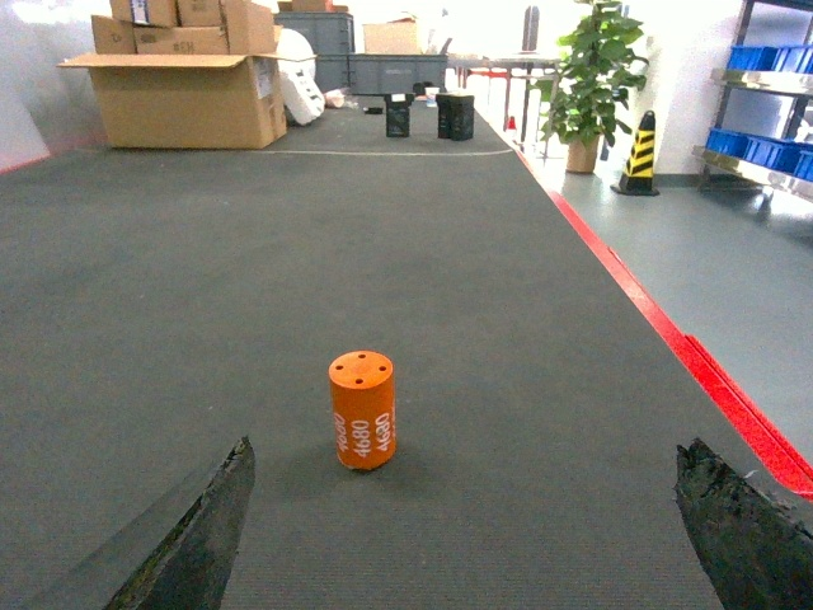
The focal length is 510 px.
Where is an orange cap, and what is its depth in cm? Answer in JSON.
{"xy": [363, 412], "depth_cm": 34.7}
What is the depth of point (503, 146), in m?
1.51
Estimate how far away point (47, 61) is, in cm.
141.7
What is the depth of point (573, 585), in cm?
29.6
